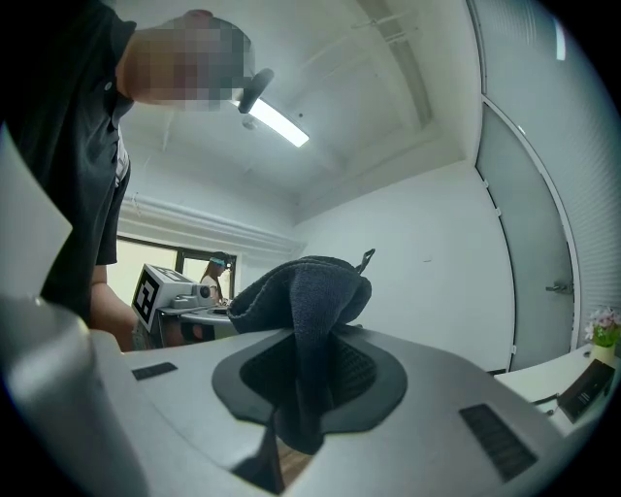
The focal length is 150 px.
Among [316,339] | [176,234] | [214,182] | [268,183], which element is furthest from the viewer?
[268,183]

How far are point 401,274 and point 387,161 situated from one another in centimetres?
166.9

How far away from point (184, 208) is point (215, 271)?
0.912m

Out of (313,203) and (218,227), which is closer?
(218,227)

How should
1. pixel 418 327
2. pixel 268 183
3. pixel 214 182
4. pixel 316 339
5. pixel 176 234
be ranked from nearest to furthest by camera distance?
pixel 316 339
pixel 418 327
pixel 176 234
pixel 214 182
pixel 268 183

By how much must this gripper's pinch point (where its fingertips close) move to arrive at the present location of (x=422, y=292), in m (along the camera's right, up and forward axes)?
(1.251, -0.453, 1.268)

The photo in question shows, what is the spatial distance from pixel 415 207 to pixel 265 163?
8.276 feet

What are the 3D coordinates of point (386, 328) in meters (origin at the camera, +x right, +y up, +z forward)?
(0.925, -0.999, 1.556)

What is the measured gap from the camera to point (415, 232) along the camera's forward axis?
1532mm

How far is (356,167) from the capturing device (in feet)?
7.503

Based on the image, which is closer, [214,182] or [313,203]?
[214,182]

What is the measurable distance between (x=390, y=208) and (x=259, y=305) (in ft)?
6.880

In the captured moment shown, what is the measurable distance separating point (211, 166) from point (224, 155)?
1.002 ft

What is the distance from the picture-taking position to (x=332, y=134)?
78.58 inches

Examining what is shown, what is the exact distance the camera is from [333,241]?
2.361 meters

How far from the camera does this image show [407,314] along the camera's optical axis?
1.439 m

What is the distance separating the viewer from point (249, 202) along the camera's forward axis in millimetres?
2525

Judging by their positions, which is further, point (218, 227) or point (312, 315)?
point (218, 227)

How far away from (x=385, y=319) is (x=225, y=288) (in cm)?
248.9

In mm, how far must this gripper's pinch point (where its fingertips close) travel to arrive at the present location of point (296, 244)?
2658

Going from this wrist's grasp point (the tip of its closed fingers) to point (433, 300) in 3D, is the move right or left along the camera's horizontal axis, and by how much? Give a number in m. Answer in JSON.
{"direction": "right", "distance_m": 1.334}

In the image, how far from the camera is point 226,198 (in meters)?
2.239

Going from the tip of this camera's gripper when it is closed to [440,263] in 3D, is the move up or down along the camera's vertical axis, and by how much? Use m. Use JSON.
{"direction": "down", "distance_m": 0.122}

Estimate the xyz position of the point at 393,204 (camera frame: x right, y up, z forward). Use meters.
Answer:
(1.093, 0.577, 1.766)

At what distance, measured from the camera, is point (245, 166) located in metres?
2.411

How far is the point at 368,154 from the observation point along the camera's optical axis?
2.165 m

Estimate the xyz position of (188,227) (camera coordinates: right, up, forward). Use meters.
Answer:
(-1.821, 0.296, 1.792)
